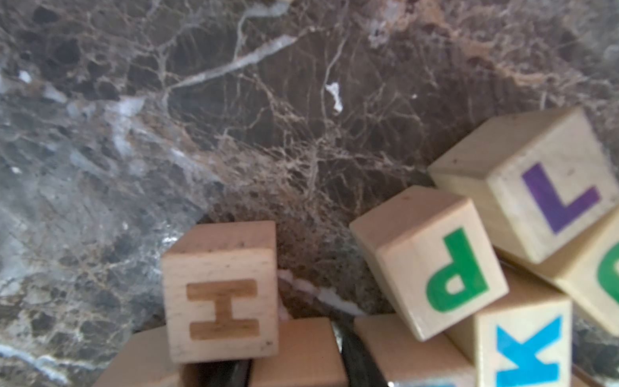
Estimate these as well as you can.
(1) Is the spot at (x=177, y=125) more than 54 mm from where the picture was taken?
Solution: yes
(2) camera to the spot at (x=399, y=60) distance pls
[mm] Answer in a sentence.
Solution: The spot at (x=399, y=60) has a depth from the camera of 95 mm.
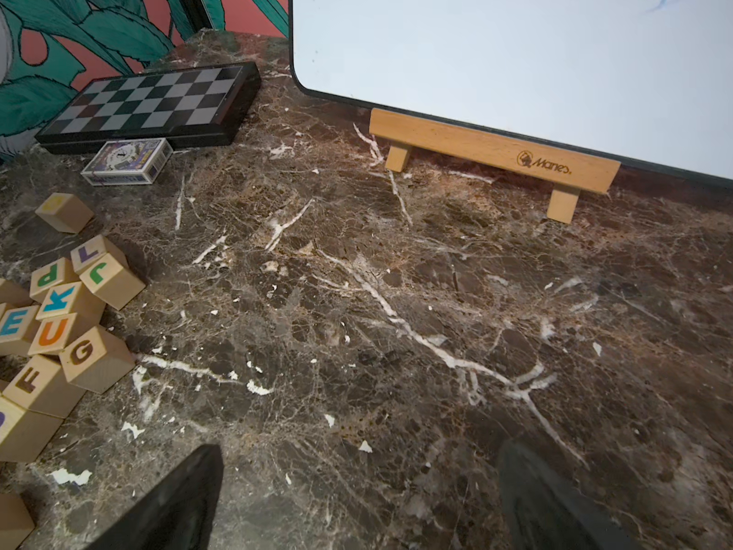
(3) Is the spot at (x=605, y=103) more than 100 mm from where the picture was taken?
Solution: yes
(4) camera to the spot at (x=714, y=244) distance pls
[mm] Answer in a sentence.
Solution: The spot at (x=714, y=244) has a depth from the camera of 248 mm.
